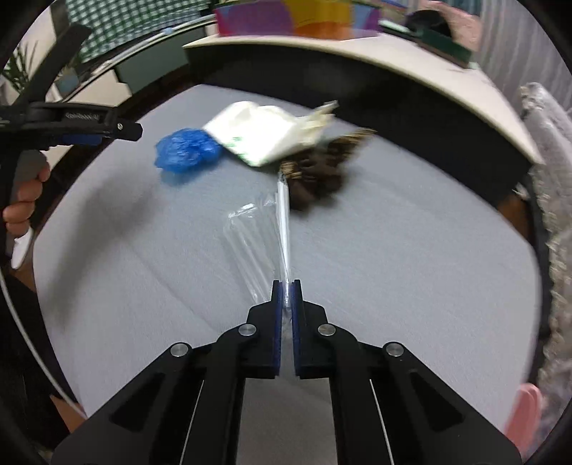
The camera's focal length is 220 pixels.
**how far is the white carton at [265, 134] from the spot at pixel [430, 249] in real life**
0.206 m

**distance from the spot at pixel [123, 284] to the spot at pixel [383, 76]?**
0.340 m

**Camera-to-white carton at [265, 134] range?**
0.225 m

